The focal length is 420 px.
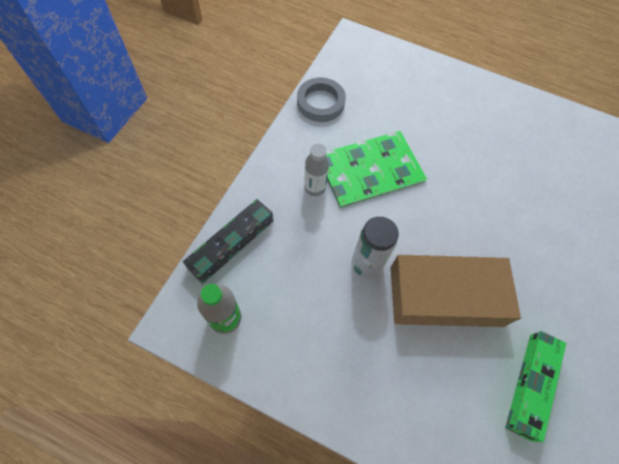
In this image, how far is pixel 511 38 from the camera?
2467 mm

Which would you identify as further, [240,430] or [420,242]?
[240,430]

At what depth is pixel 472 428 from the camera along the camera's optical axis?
0.703 meters

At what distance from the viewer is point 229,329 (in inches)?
28.79

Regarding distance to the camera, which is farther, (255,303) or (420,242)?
(420,242)

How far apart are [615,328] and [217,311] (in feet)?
2.371

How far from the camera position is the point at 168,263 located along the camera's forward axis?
180.4 cm

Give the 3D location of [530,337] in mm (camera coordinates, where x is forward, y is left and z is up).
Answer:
(765, -399, -191)

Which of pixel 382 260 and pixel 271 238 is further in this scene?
pixel 271 238

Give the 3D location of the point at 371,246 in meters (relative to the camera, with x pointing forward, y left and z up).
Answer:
(0.683, -0.100, -0.023)

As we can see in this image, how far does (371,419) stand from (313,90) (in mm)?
714

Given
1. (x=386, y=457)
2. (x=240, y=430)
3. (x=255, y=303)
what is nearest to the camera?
(x=386, y=457)

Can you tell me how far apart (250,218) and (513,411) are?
56.3 centimetres

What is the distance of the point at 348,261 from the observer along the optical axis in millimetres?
821

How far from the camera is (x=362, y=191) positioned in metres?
0.876

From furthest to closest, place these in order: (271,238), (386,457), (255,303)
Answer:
(271,238) → (255,303) → (386,457)

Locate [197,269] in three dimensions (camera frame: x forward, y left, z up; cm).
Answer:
(76.1, 20.0, -6.7)

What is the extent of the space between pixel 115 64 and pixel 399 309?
5.775 ft

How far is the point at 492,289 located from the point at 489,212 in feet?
0.682

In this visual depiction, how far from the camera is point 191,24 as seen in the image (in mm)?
2418

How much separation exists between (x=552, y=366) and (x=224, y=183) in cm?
157.0

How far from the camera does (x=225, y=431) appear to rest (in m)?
1.539

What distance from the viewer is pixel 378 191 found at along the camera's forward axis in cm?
87.8
